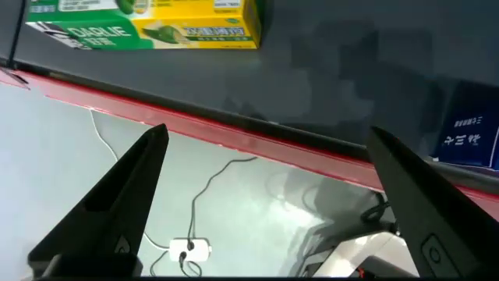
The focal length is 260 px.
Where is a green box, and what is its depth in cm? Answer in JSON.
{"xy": [148, 23], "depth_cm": 18.3}
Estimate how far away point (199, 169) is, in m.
1.135
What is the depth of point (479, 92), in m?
0.169
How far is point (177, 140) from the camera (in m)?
1.150
